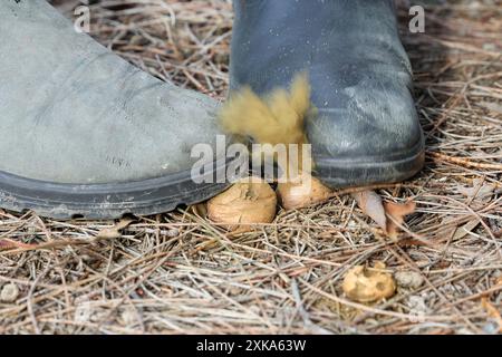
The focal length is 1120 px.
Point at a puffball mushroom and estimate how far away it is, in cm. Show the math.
Location: (243, 204)
Edge pixels: (208, 214), (276, 196)
Size in the image = sqrt((276 - 208)**2 + (214 - 196)**2) = 70 px
Real size ~ 4.7 cm
Depth = focal length * real size / size in the image = 1120 * 4.7 / 70 = 75.2 cm
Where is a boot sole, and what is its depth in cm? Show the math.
Location: (370, 169)
Edge pixels: (316, 175), (424, 161)
Size in the image = sqrt((424 - 316)**2 + (175 - 161)**2) = 109 px
Real size ~ 7.2 cm
Depth = focal length * real size / size in the image = 1120 * 7.2 / 109 = 74.0 cm
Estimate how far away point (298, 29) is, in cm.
80.1
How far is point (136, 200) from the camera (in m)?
0.749
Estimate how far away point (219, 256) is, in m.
0.731
